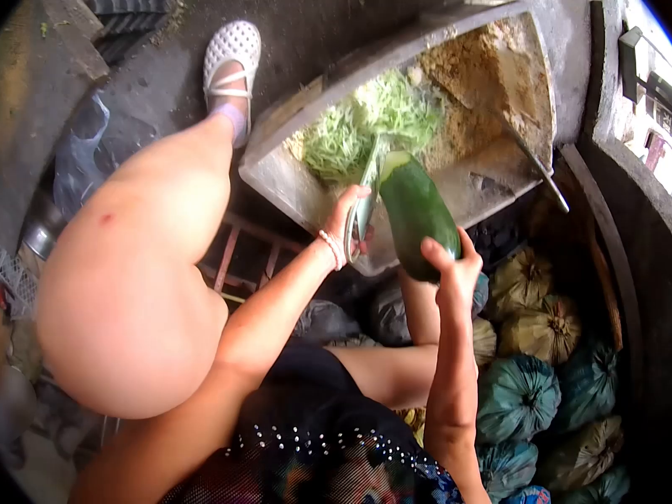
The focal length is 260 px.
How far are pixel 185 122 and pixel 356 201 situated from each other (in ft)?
1.174

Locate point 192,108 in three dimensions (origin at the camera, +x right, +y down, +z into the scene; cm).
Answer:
(-26.2, -26.2, 36.5)

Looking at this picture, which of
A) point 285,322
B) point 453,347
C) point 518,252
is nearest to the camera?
point 285,322

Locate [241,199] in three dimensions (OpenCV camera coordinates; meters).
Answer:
(-0.216, -0.120, 0.555)

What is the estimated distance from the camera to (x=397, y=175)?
0.382m

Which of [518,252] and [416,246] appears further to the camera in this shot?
[518,252]

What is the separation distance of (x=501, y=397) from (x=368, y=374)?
49.5cm

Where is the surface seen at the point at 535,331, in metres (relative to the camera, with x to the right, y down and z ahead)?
(0.687, 0.278, 0.659)

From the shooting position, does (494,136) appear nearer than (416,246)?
No

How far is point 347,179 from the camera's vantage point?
0.457 meters

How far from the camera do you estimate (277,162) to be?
15.46 inches

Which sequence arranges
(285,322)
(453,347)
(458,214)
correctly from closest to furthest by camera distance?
(285,322) < (453,347) < (458,214)

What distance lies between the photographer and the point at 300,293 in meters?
0.304

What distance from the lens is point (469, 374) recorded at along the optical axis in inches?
11.83

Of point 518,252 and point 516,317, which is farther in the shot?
point 518,252

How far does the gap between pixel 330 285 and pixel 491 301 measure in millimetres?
655

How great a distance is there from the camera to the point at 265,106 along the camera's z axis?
39.5 cm

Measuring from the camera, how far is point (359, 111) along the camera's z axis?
0.404 m

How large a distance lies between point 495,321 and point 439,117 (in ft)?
2.533

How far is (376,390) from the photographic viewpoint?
403 millimetres

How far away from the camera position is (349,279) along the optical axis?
3.047 feet

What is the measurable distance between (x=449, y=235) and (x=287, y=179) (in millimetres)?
262

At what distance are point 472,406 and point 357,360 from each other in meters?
0.216
